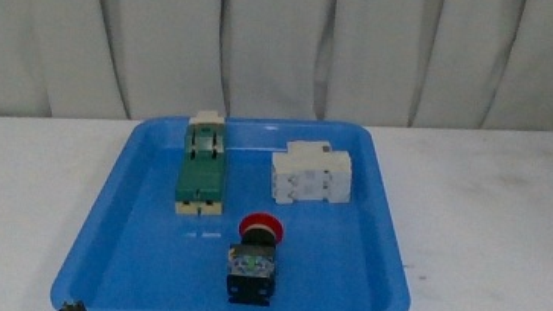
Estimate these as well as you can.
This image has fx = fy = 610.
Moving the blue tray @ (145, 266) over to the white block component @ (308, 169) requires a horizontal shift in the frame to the right.
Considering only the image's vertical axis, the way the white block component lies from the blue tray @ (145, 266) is up.
